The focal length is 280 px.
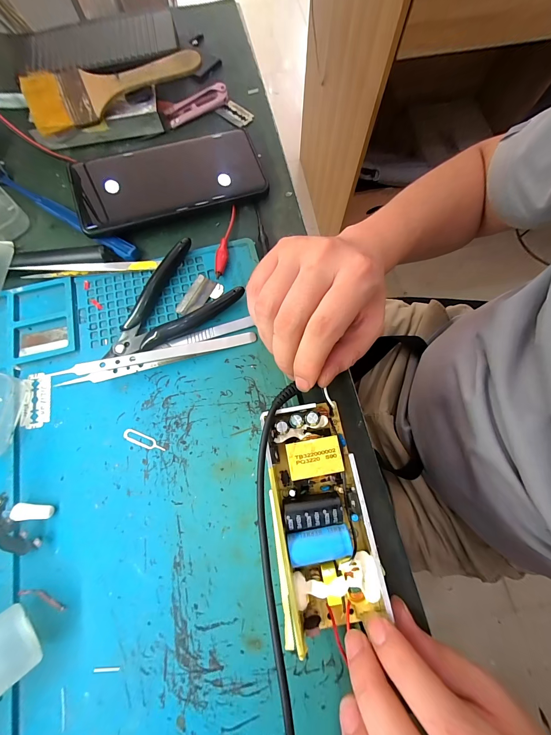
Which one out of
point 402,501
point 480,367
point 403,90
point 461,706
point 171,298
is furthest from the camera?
point 403,90

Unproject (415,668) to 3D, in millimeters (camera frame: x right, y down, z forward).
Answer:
(64, 139, 128)

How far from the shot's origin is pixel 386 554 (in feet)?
0.60

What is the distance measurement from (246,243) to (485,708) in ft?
1.08

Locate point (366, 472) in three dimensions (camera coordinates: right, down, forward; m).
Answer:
(0.066, 0.076, 0.202)

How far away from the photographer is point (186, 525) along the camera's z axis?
189 millimetres

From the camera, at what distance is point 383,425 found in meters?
0.39

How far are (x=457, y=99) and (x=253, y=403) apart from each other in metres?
1.45

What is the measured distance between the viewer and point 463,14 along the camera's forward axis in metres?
0.46

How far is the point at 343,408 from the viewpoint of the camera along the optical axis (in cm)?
23.1

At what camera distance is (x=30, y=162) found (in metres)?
0.28

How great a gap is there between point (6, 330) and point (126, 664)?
0.25 meters

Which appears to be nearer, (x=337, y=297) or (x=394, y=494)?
(x=337, y=297)

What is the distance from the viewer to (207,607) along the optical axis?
0.18 meters

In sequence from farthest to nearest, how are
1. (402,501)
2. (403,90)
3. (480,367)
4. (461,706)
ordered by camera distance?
1. (403,90)
2. (402,501)
3. (480,367)
4. (461,706)

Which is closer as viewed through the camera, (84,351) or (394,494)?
(84,351)

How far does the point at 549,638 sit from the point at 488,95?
5.717 ft

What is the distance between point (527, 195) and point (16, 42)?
591mm

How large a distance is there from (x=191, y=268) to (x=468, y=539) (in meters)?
0.43

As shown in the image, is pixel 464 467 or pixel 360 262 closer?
pixel 360 262

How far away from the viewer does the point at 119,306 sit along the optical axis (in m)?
0.23

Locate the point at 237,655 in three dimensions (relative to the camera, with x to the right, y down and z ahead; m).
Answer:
(-0.023, 0.175, 0.169)

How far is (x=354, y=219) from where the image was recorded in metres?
1.00
